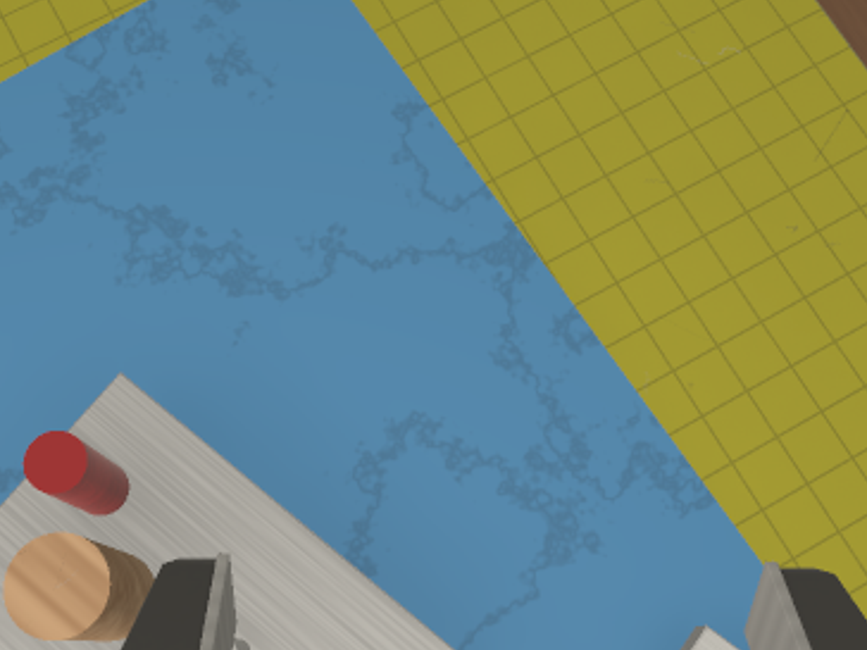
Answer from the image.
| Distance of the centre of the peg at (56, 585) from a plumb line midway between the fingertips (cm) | 7 |
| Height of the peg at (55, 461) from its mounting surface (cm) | 4 |
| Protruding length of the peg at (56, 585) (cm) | 4 |
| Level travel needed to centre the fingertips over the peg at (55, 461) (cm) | 8 |
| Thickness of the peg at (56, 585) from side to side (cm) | 2 |
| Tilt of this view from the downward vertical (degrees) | 17 |
